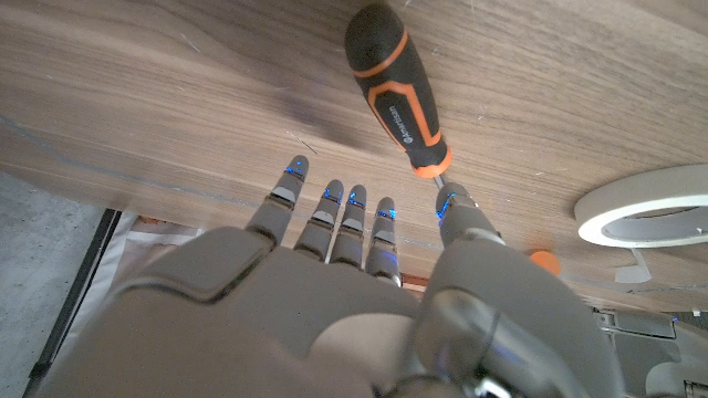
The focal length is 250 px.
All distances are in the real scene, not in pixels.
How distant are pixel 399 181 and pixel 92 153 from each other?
16.70 inches

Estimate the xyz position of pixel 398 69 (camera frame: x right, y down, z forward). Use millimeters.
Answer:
(21, -68, 131)

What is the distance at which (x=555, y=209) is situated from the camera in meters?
0.284

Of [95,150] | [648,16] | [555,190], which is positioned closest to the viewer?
[648,16]

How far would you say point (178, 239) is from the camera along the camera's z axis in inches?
24.50

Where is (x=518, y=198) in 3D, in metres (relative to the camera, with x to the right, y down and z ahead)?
(0.179, -0.010, 0.275)

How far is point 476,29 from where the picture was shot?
0.446ft

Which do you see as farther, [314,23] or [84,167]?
[84,167]

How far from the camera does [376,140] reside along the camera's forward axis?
0.228 m

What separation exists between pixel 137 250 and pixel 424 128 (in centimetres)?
74.5

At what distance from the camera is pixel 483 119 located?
0.189m

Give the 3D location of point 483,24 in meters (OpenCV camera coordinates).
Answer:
(0.068, -0.092, 0.133)

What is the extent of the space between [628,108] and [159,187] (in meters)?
0.572

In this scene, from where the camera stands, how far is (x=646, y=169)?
0.681 ft

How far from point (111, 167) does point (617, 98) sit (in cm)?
58.7

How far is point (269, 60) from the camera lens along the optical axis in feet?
0.565

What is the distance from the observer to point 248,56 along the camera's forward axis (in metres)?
0.172

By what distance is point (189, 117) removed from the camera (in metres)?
0.241

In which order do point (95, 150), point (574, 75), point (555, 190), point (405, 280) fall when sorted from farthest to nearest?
1. point (405, 280)
2. point (95, 150)
3. point (555, 190)
4. point (574, 75)

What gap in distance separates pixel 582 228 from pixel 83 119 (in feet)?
1.805

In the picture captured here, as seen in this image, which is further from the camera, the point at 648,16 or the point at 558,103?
the point at 558,103

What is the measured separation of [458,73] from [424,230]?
271mm

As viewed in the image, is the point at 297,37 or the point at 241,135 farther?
the point at 241,135
